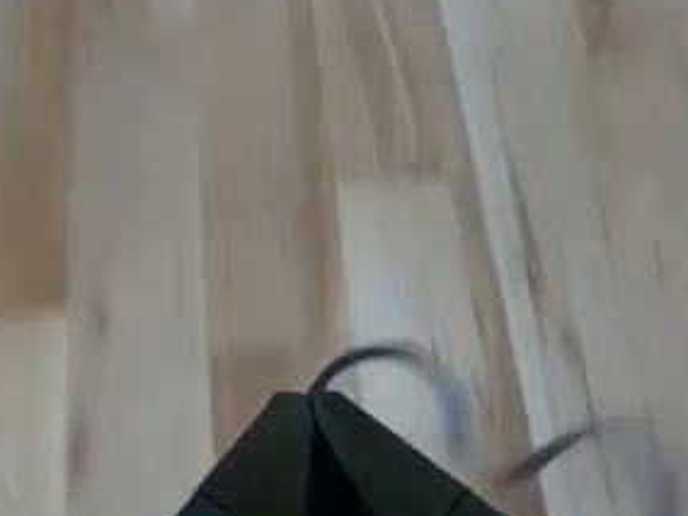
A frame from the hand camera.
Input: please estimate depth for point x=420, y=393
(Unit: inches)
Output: 8.9 in.
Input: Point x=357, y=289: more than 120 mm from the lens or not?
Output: Yes.
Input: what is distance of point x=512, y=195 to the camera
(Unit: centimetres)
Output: 25.1 cm.
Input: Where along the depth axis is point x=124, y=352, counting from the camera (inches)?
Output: 9.2 in.
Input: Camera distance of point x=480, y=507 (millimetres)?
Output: 73 mm.
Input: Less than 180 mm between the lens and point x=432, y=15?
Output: No.
